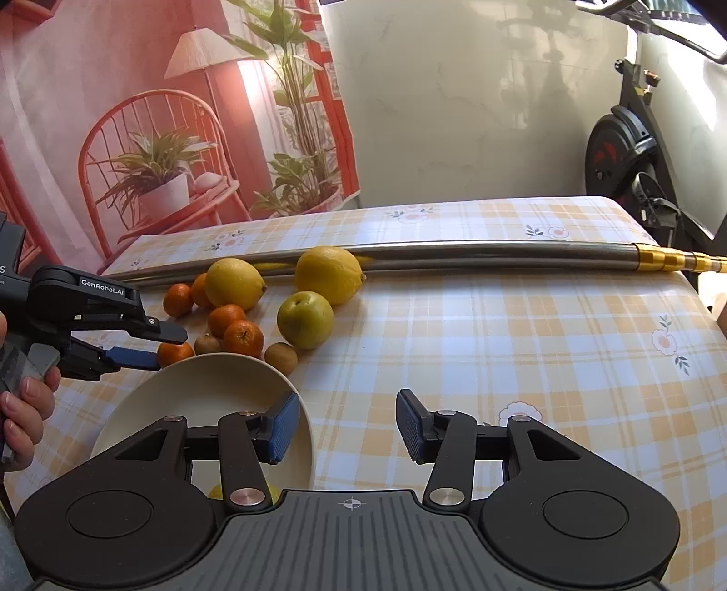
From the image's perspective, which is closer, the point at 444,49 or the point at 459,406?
the point at 459,406

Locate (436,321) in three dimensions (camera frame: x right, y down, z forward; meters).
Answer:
(0.075, 0.003, 0.280)

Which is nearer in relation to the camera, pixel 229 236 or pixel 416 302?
pixel 416 302

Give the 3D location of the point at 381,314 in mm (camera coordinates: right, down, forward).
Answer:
(31, -3, 301)

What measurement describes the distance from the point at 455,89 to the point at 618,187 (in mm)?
695

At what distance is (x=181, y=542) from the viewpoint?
42mm

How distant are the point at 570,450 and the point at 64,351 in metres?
0.32

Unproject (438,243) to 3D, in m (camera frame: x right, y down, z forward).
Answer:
(0.088, -0.072, 0.315)

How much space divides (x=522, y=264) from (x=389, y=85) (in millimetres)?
1132

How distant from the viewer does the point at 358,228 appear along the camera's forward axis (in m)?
0.43

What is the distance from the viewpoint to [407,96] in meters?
1.09

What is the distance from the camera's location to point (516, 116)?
3.423 feet

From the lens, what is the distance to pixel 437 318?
0.28 meters

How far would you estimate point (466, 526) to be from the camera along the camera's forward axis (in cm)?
4.8

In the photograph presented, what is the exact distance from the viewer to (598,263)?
0.27 m

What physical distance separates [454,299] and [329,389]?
0.449ft

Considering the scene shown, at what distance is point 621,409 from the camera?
17.5 cm

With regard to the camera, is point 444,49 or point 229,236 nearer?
point 229,236

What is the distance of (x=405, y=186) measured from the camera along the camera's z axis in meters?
1.34

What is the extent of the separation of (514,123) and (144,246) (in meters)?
1.33

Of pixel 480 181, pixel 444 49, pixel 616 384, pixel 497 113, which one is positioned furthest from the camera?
pixel 480 181

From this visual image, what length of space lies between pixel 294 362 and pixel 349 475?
0.330 ft

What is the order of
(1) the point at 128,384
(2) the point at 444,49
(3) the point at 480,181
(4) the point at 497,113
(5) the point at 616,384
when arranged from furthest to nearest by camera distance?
1. (3) the point at 480,181
2. (4) the point at 497,113
3. (2) the point at 444,49
4. (1) the point at 128,384
5. (5) the point at 616,384
